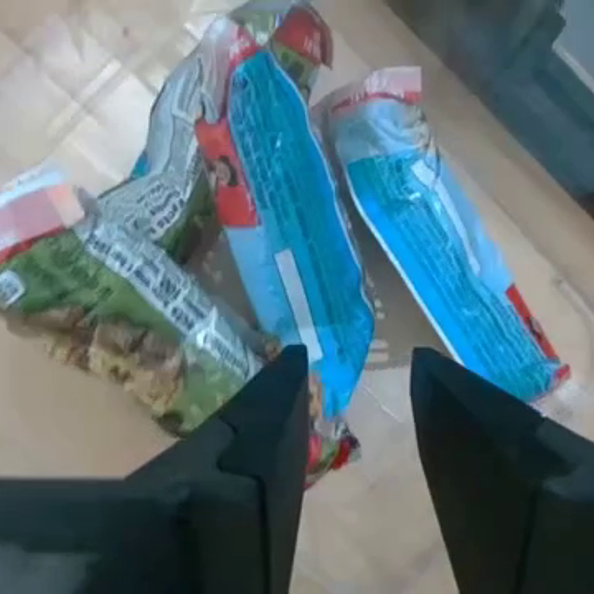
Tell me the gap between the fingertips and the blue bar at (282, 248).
The fingertips are 5.4cm from the blue bar at (282, 248).

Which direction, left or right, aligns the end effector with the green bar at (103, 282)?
Should be left.

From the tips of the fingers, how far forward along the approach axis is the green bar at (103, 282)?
Estimated 3.4cm.

